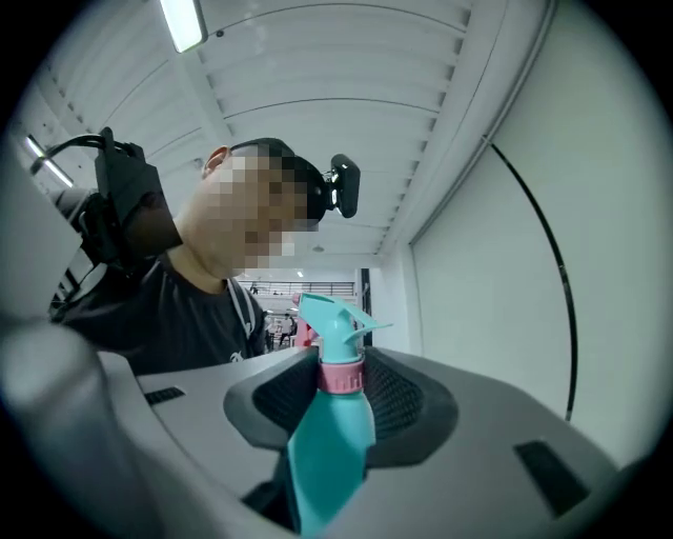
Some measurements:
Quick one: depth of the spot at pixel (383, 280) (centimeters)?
Roughly 334.6 cm.

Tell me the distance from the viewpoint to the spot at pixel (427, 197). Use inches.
Roughly 58.2 in.

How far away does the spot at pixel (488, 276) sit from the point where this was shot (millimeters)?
Roughly 943 mm.

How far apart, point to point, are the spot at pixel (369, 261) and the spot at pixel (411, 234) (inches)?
Roughly 55.8 in.

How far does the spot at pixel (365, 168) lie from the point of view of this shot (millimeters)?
Roughly 1522 mm.

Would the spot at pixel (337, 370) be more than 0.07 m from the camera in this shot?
Yep.

